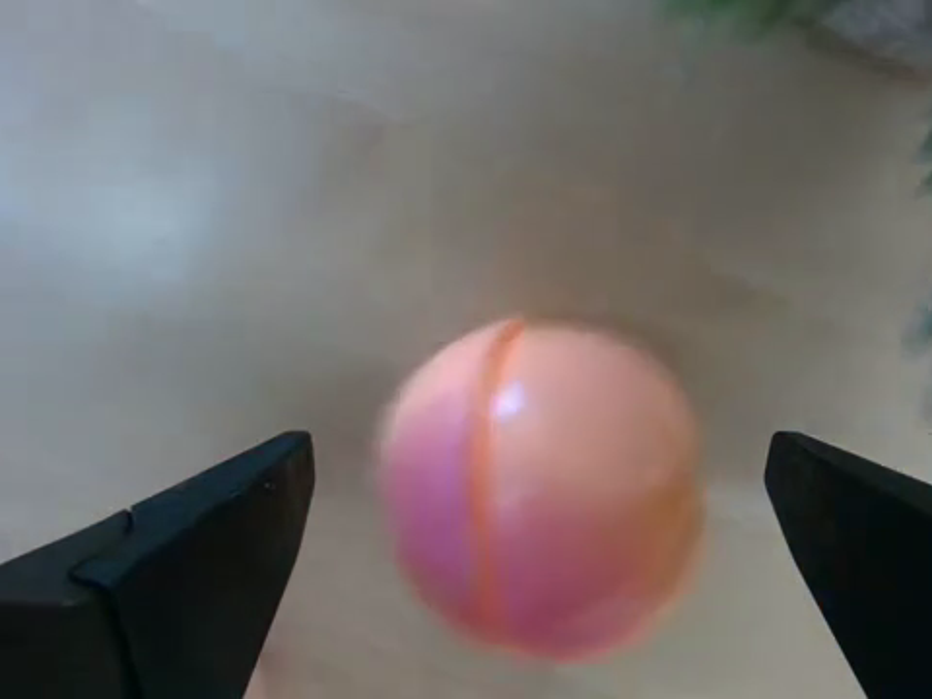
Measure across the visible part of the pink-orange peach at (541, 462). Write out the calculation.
True size ≈ 5.0 cm
Edges: (520, 651), (557, 325)
Apparent size = √((557 − 520)² + (651 − 325)²) = 328 px
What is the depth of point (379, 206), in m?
0.117
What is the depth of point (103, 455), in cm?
12.5
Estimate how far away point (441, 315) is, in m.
0.121
